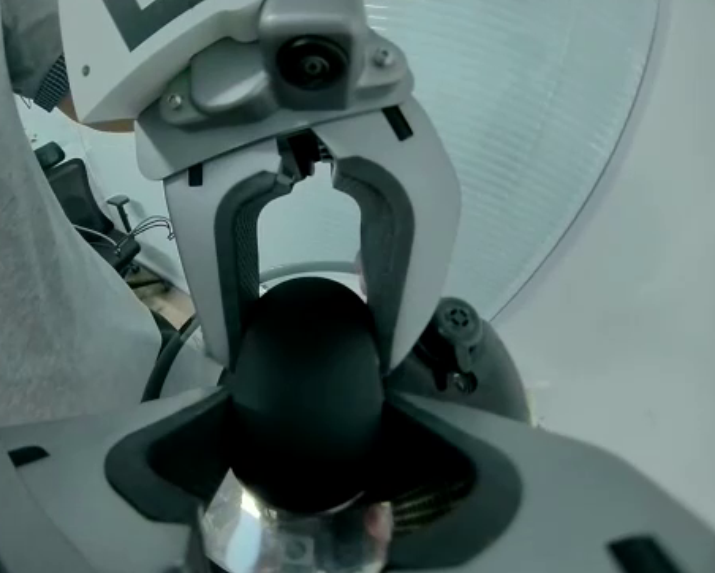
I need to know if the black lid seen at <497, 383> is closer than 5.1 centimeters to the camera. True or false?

False

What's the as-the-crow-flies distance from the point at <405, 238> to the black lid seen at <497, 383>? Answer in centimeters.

8.5

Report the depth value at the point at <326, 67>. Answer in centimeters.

6.3

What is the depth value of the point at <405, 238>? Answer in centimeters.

10.3

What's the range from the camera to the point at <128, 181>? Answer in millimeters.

774

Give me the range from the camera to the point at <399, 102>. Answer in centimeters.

8.3

